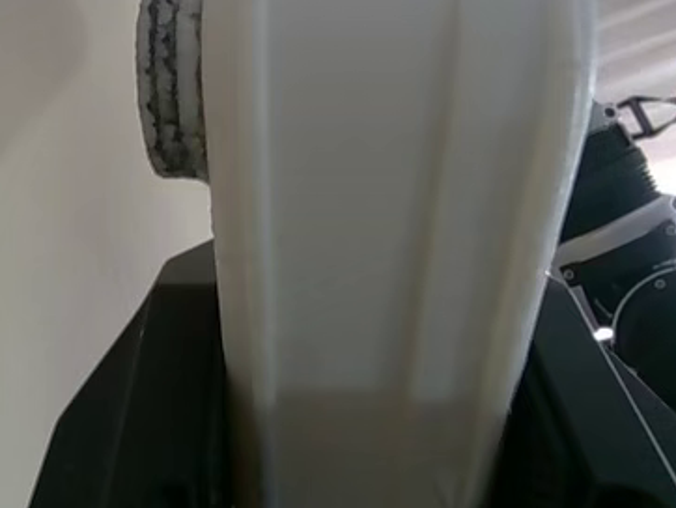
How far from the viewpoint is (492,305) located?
0.197ft

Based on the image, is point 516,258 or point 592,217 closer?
point 516,258

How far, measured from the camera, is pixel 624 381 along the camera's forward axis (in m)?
0.07

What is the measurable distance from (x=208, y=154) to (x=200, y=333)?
0.68 inches

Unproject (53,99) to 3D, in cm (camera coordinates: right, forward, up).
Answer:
(-8.6, 21.3, 4.6)

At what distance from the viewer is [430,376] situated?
0.203 ft

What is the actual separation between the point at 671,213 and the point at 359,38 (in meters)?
0.27

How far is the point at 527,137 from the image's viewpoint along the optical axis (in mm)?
58

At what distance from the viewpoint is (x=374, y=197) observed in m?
0.06

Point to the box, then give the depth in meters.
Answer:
(376, 131), 0.057 meters

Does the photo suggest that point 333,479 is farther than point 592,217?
No

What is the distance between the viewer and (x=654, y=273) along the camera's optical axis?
283 mm

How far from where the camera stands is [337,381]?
6.2 centimetres

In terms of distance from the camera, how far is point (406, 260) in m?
0.06

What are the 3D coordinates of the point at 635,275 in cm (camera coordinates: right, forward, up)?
(11.3, 29.0, -0.8)

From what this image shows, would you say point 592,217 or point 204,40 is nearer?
point 204,40

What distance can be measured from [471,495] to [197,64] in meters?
0.05
